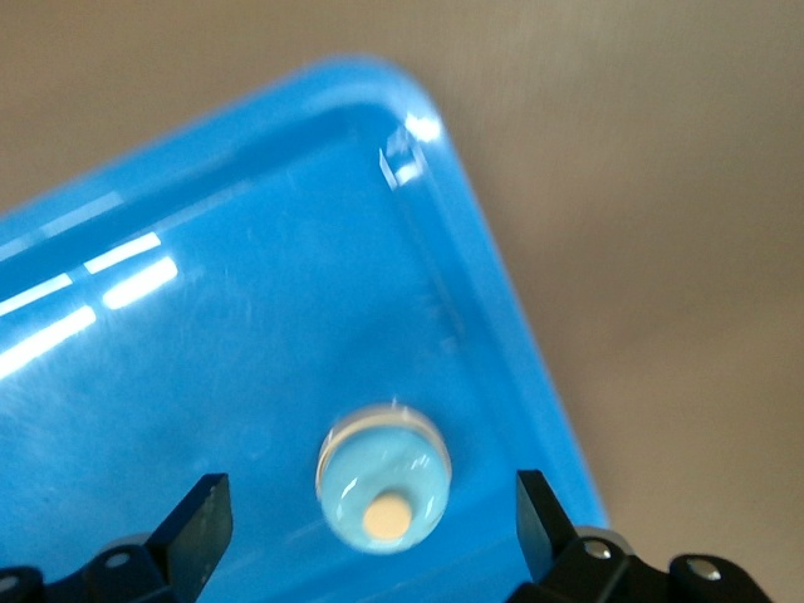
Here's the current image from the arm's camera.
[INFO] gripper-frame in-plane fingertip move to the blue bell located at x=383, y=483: 0.1 inches to the right and 0.8 inches down
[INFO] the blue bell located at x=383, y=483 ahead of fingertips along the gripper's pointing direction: 1.5 inches
